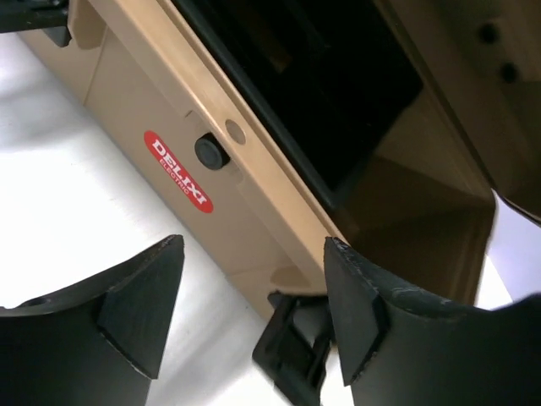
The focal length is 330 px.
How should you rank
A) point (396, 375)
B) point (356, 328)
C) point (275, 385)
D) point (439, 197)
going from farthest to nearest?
point (439, 197)
point (275, 385)
point (356, 328)
point (396, 375)

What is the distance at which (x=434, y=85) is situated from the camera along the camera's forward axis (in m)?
0.298

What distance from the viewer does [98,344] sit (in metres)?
0.075

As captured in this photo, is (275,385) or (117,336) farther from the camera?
(275,385)

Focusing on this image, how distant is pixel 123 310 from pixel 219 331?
245mm

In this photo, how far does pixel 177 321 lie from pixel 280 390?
0.477ft

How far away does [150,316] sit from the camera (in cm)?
10.8

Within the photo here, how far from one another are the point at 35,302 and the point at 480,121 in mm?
348

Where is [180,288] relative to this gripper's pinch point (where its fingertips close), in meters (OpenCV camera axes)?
(-0.071, 0.059, 0.154)

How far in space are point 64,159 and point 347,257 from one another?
0.851 ft

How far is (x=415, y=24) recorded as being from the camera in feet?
0.950

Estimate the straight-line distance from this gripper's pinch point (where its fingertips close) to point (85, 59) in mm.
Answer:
189

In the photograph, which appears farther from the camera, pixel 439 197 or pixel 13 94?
pixel 439 197

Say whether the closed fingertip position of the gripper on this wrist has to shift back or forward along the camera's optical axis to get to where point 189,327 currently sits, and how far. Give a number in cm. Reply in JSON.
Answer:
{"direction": "forward", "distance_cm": 15.0}

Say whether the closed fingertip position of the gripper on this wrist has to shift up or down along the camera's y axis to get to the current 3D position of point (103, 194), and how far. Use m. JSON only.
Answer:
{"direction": "up", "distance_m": 0.027}

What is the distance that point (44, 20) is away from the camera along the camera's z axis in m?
0.193

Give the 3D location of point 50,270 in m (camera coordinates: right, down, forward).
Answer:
(-0.162, 0.049, 0.250)

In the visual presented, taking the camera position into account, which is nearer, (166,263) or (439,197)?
(166,263)

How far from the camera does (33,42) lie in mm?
267

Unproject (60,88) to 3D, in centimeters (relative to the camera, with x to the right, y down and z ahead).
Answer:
(-17.7, -10.3, 28.6)

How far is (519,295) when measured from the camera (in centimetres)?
71.6

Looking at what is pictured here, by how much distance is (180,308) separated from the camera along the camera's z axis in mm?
299

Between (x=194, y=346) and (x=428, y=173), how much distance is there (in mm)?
281

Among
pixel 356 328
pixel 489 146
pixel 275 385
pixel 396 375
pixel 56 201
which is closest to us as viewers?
pixel 396 375

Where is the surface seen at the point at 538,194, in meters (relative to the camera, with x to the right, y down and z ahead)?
(0.239, -0.010, 0.286)

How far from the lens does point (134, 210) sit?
298mm

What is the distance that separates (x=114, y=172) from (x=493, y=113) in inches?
13.46
